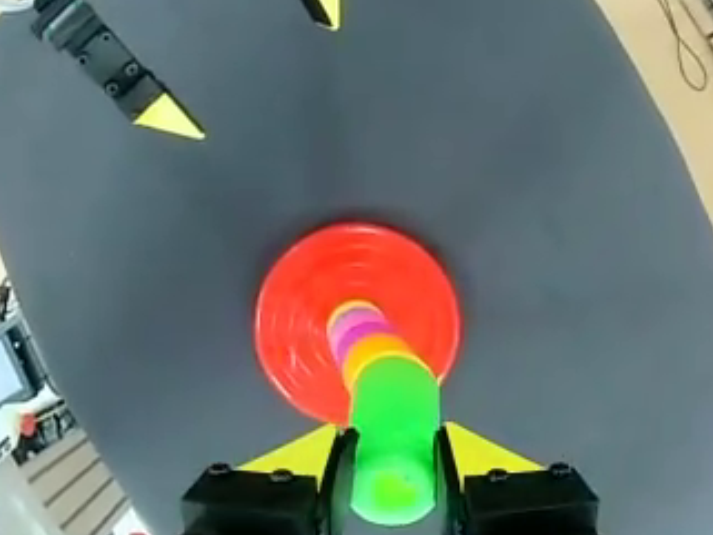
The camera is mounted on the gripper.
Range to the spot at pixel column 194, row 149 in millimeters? I'd say 390 millimeters.
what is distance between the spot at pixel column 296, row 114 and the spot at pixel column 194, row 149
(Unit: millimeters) Roughly 96 millimeters in a straight line.
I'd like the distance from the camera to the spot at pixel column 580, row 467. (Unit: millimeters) Somewhere near 408 millimeters.
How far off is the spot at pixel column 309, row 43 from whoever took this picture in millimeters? Close to 389 millimeters.
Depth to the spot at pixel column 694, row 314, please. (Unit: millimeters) 404 millimeters, roughly.
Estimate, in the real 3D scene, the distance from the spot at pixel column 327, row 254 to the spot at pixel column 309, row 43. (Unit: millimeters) About 193 millimeters, straight-line.
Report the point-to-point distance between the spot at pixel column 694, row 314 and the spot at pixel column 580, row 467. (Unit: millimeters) Straight line: 204 millimeters.
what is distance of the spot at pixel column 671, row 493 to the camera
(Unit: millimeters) 411 millimeters.
